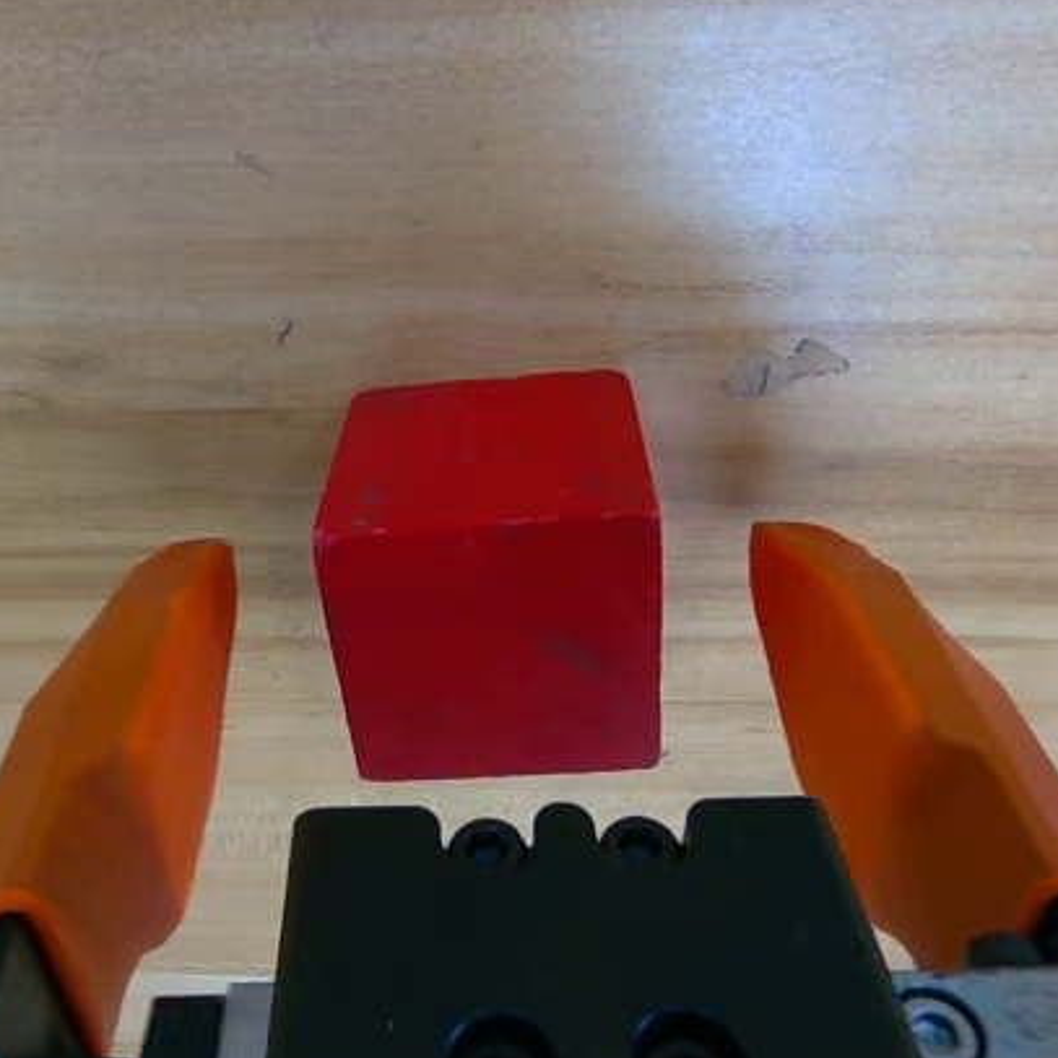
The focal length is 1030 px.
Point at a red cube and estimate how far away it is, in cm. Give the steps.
Location: (492, 573)
Opposite edges: (317, 586), (662, 567)
Size in the image = √((662 − 317)² + (586 − 567)²) = 346 px
Real size ≈ 3.7 cm
Distance = focal length × real size ÷ size in the image = 1030 × 3.7 ÷ 346 = 11.0 cm
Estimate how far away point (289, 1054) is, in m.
0.063
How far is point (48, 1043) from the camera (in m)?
0.080
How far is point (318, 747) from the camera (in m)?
0.190
